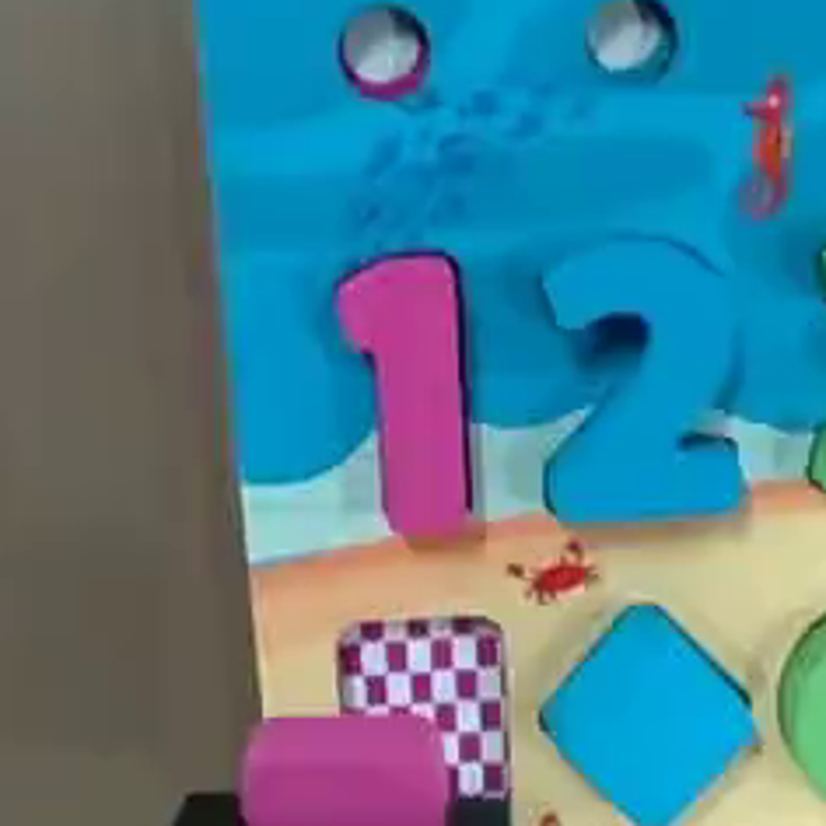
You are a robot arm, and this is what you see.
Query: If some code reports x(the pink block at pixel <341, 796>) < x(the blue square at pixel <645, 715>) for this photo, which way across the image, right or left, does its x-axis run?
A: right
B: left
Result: A
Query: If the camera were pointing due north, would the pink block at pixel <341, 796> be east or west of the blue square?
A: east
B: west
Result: B
